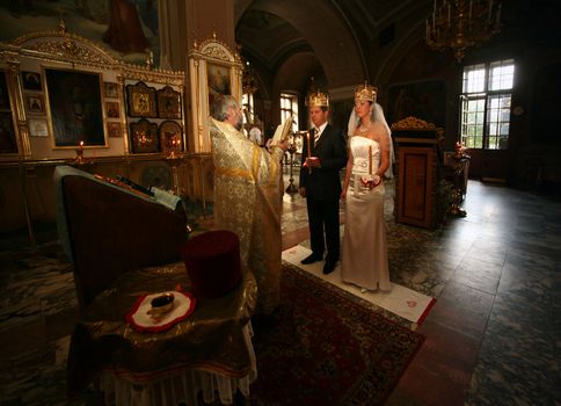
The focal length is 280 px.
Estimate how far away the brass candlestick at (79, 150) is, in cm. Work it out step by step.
Edges: (79, 141), (79, 163)
Physical size ≈ 37.4 cm
Size in the image = 163 - 141 = 22 px
Distance from the camera = focal length · physical size / size in the image = 280 · 37.4 / 22 = 476.0 cm
